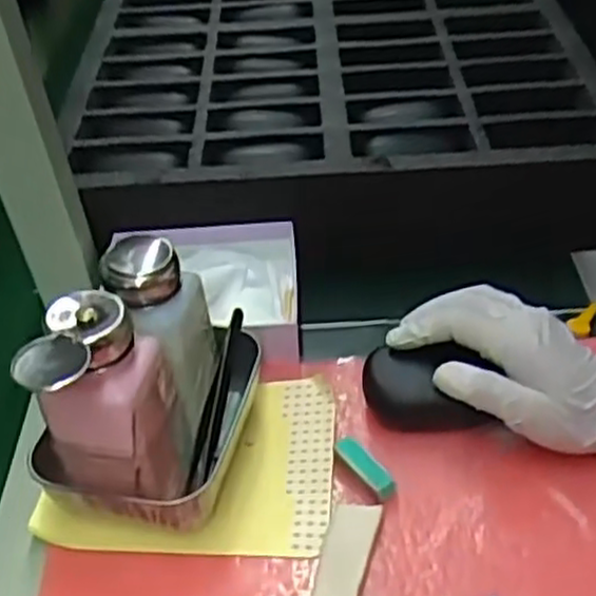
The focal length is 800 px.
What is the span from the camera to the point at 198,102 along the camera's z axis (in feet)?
2.135

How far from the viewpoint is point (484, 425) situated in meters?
0.469

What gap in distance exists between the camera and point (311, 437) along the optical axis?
47.4 centimetres

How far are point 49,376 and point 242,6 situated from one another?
54.1 cm

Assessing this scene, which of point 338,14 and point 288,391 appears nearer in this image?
point 288,391

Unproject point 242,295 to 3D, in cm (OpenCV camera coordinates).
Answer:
(-3.8, -0.1, 54.9)

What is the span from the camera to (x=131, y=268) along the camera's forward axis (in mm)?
423

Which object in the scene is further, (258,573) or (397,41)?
(397,41)

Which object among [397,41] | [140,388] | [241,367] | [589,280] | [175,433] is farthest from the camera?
[589,280]

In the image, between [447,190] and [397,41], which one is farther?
[397,41]

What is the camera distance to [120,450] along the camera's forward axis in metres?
0.390

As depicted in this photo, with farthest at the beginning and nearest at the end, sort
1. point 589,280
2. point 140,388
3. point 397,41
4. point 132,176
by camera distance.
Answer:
point 589,280 → point 397,41 → point 132,176 → point 140,388

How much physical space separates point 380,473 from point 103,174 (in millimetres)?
289

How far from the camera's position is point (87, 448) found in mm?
394

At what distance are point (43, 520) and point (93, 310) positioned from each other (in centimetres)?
13.8

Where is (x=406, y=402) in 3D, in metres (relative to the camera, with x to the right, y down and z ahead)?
(0.064, 0.061, 0.466)

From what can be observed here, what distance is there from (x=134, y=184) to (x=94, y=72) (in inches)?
6.92

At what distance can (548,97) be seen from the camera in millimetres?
625

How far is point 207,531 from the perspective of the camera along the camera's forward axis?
42.5 cm

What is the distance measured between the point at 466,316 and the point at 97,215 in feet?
0.883

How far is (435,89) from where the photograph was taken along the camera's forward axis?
0.647 meters

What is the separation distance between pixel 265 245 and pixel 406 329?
16.3cm

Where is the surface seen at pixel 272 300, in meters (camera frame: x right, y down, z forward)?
(-0.018, 0.002, 0.558)
